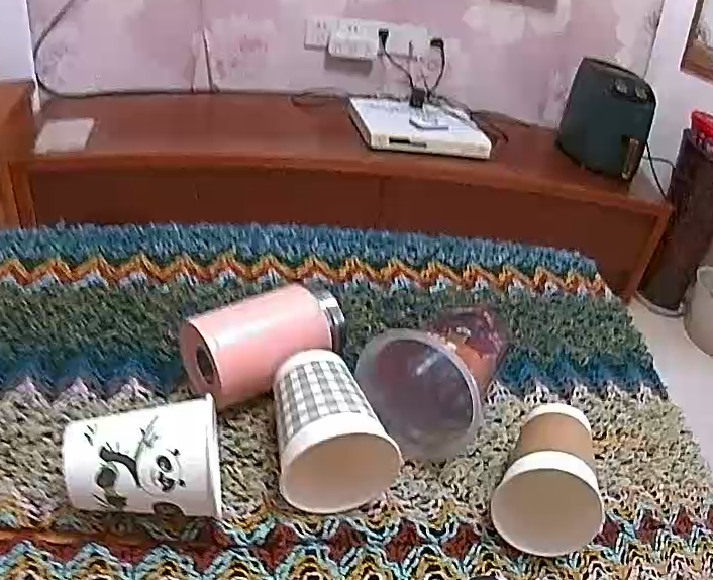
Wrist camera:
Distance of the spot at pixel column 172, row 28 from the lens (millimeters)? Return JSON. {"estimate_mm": 1519}
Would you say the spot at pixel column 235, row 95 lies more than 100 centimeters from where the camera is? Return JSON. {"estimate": true}
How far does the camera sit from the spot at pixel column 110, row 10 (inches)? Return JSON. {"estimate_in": 57.0}
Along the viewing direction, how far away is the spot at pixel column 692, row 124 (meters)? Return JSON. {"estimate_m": 1.631}
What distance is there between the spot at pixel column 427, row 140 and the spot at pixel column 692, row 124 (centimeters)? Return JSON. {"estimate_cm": 87.1}
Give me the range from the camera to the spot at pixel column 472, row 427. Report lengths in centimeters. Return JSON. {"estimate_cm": 38.9}
